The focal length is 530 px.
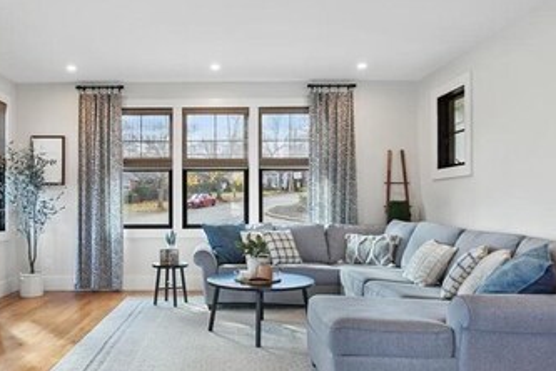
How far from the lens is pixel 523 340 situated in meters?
2.92

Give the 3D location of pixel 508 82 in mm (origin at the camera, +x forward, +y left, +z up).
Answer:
(4943, -1986, 899)

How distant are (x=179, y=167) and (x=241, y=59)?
1.71 meters

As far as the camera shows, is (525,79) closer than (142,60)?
Yes

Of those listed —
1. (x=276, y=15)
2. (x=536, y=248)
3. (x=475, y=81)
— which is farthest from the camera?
(x=475, y=81)

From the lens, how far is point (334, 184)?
6628 millimetres

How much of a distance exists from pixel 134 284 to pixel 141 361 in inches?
118

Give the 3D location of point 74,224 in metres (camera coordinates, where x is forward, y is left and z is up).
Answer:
(6.33, 2.57, -0.49)

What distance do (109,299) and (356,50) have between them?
3.77 metres

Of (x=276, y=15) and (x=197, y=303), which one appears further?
(x=197, y=303)

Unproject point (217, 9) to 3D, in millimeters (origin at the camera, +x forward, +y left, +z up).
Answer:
(4157, 491, 1395)

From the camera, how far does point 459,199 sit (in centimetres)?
582

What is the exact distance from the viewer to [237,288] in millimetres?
4202

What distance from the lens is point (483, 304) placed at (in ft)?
9.49

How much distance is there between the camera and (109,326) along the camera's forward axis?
14.7 feet

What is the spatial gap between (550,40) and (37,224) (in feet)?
17.8

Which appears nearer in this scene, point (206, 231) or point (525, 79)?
point (525, 79)

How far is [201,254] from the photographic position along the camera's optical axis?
17.7 ft

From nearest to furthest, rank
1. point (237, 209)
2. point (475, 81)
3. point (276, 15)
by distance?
point (276, 15) → point (475, 81) → point (237, 209)

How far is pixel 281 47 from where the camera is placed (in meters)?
5.27

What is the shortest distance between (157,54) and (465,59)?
3176 mm

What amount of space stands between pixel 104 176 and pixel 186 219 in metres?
1.17

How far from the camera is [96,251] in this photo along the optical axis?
244 inches
